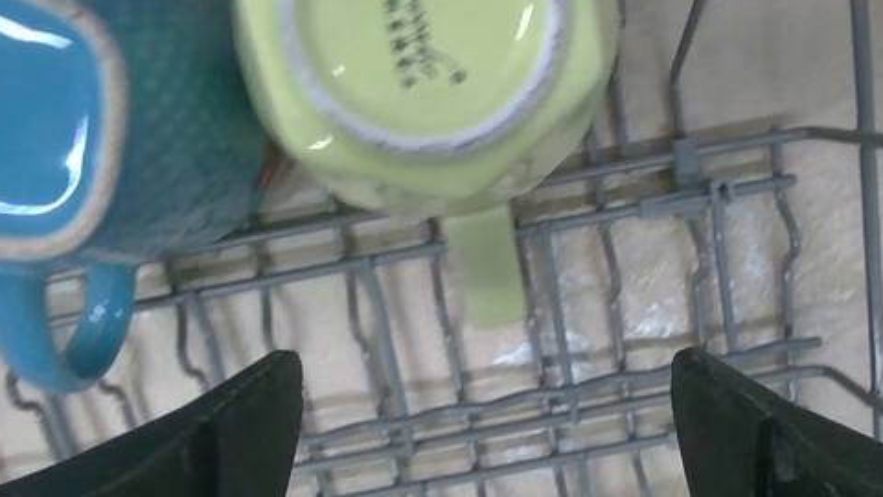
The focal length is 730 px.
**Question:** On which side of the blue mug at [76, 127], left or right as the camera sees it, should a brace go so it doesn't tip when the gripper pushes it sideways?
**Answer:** left

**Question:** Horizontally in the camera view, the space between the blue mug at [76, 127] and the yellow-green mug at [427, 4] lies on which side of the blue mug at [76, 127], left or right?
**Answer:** right

